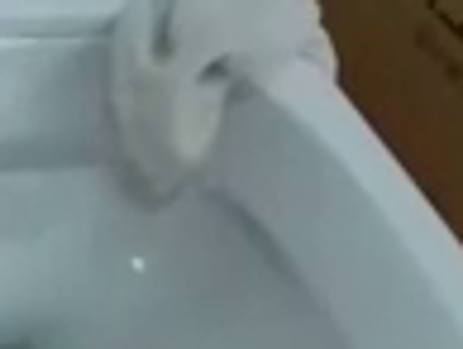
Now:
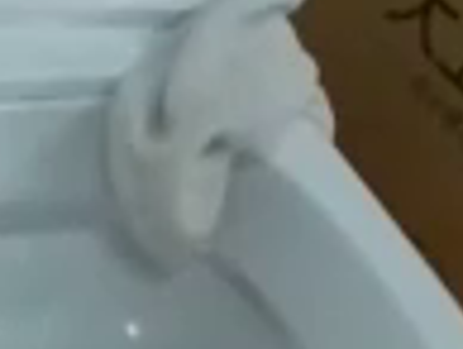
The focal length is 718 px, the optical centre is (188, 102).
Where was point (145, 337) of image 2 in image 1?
[148, 268]
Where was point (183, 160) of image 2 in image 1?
[181, 83]
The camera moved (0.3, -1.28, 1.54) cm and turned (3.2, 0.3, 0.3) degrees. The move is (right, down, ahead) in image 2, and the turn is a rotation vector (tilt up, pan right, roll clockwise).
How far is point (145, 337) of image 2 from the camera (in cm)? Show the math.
In image 1: (148, 268)
Lens distortion: too large to triangulate
Estimated depth: about 48.7 cm
